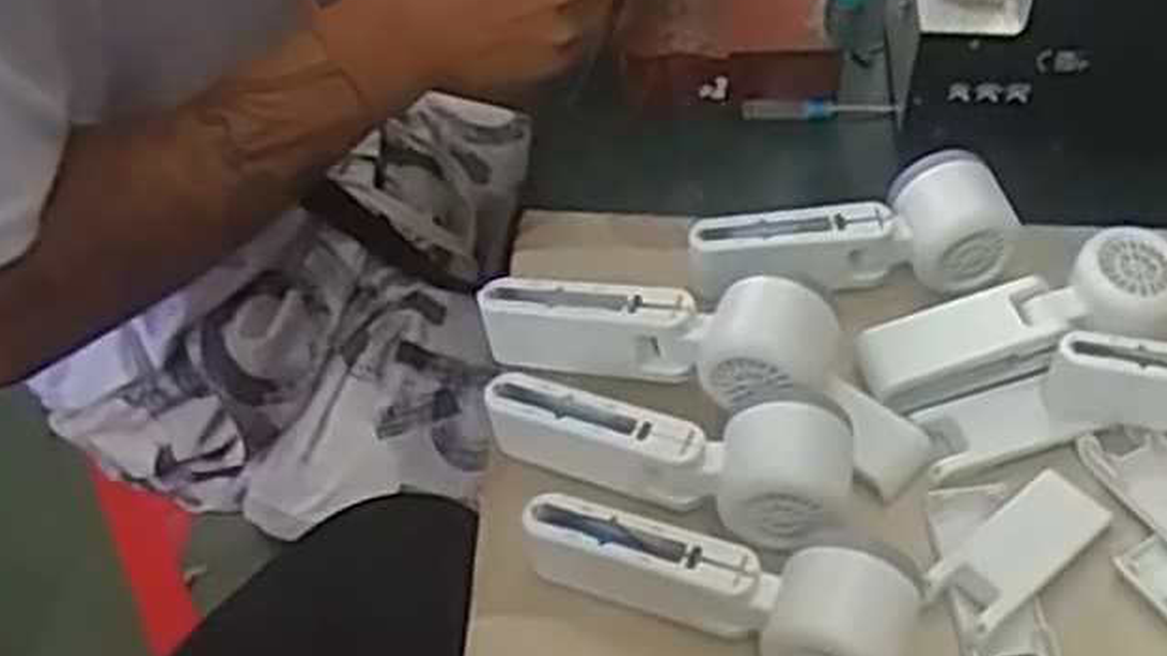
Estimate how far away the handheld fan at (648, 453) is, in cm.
56.1
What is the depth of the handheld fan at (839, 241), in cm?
64.4
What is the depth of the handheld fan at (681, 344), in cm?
58.9
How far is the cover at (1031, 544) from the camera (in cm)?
56.3
